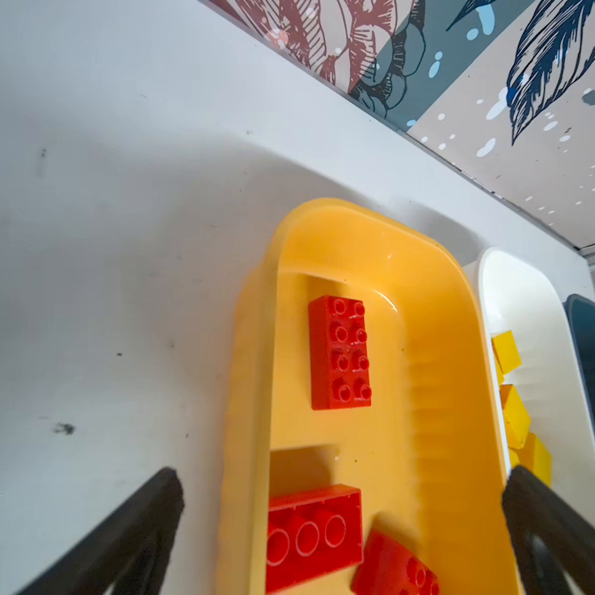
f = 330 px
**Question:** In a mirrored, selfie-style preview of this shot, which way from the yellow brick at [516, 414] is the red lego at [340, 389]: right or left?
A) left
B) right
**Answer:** B

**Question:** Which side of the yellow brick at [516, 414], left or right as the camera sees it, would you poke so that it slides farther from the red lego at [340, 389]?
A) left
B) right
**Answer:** A

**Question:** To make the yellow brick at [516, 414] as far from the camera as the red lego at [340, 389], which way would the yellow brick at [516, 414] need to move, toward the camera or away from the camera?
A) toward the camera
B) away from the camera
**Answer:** A

